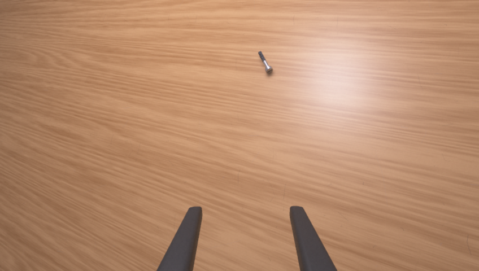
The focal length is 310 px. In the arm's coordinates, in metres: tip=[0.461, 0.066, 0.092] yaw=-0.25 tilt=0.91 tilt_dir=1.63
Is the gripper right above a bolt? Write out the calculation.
Bolt: pixel (267, 67)
Where the gripper would land if lowered straight down: (319, 240)
Gap right in the picture ≈ -0.032 m
Gap up in the picture ≈ 0.162 m
Picture right, in the arm's axes = (cos(yaw), sin(yaw)) = (cos(-0.25), sin(-0.25)) = (0.969, -0.247)
Picture up, in the arm's axes = (-sin(yaw), cos(yaw)) = (0.247, 0.969)
Move = gap right × picture right + gap up × picture up = -0.032 × (0.969, -0.247) + 0.162 × (0.247, 0.969) = (0.009, 0.165) m
Target = tip + move = (0.461, 0.066) + (0.009, 0.165) = (0.470, 0.231) m
Length of the move = √(0.009² + 0.165²) = 0.165 m
Lined up (within 0.02 m)? 0.165 ≥ 0.02, so no
